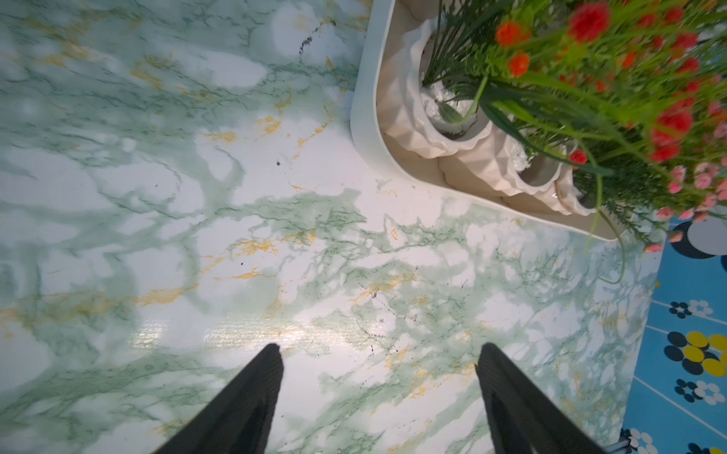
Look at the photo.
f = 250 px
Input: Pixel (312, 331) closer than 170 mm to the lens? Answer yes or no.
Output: no
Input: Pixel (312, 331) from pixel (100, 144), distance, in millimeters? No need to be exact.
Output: 200 mm
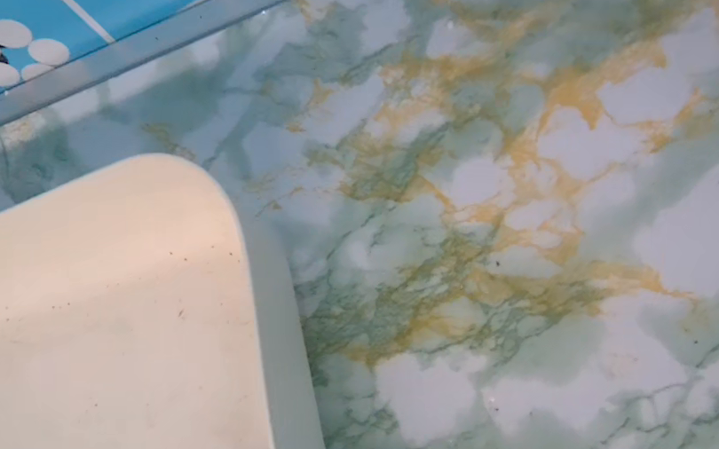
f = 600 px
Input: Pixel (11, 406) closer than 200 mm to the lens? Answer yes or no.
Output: no
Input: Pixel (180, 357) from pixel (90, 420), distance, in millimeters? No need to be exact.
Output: 63 mm
